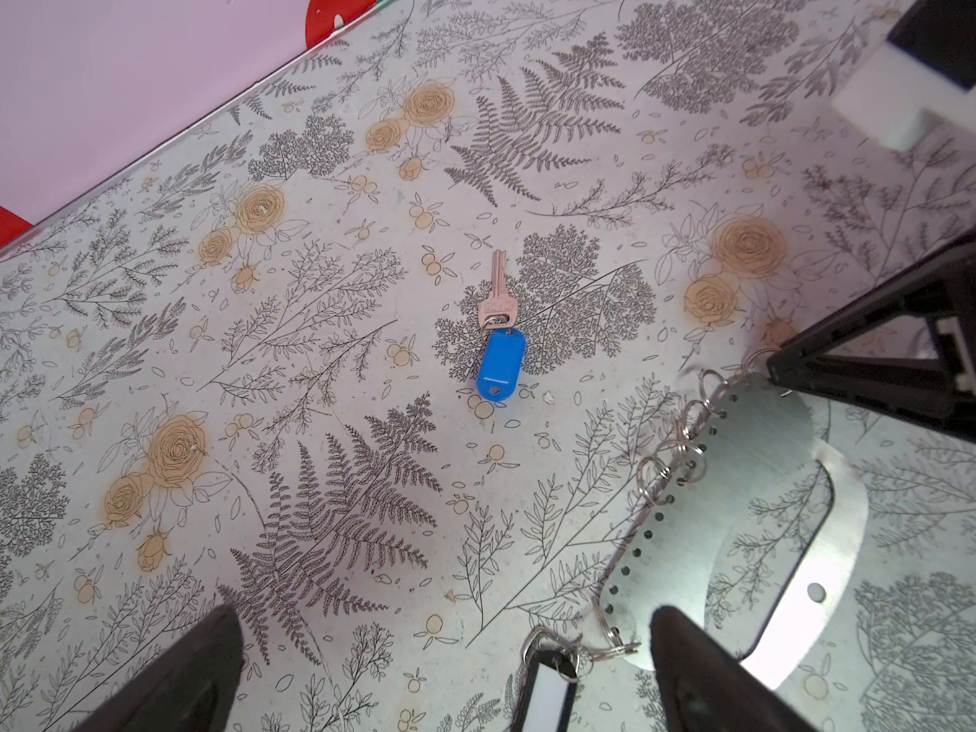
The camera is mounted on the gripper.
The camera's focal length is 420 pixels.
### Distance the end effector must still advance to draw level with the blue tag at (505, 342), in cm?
16.8

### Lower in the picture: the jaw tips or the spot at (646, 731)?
the spot at (646, 731)

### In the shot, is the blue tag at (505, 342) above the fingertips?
yes

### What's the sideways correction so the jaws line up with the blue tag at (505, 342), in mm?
right 36

